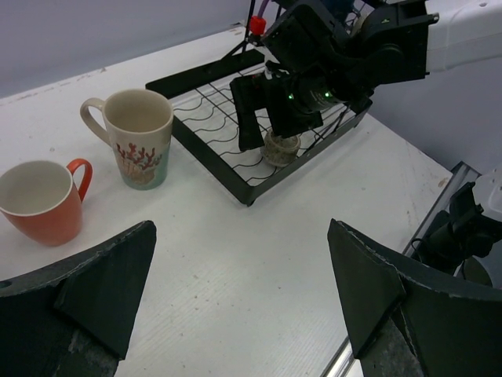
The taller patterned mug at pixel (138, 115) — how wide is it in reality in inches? 4.0 inches
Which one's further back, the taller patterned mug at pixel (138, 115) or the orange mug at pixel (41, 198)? the taller patterned mug
